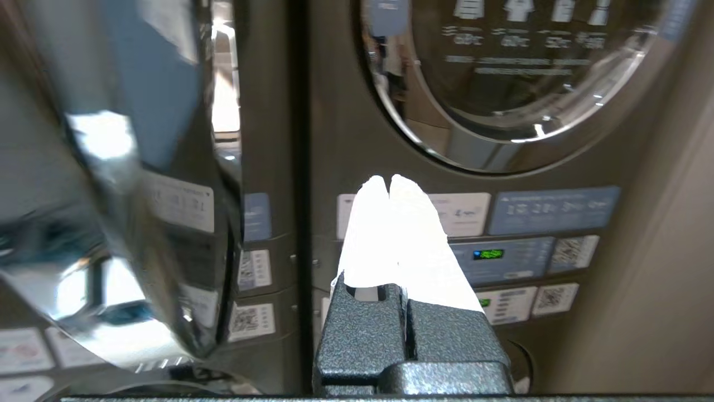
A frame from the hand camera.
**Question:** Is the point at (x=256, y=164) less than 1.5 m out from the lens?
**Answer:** yes

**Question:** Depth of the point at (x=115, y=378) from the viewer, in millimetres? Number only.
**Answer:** 738

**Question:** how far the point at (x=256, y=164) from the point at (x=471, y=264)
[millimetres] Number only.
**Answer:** 462

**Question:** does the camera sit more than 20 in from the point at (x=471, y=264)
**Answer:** yes

